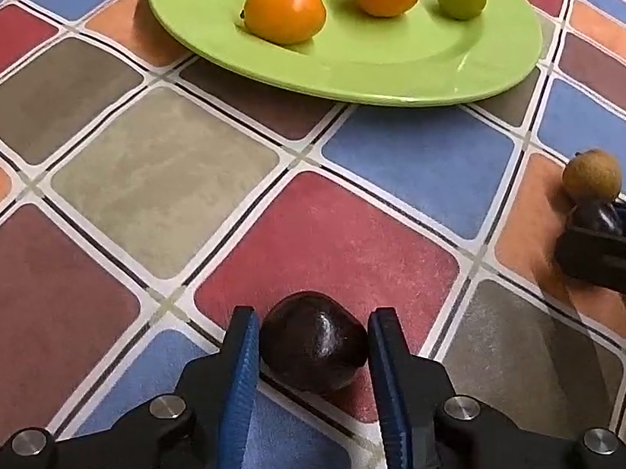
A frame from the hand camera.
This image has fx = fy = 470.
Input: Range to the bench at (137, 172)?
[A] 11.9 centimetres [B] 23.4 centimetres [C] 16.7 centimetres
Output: C
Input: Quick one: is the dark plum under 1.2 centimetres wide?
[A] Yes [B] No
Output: B
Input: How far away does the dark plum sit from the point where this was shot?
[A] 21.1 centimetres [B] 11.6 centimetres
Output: B
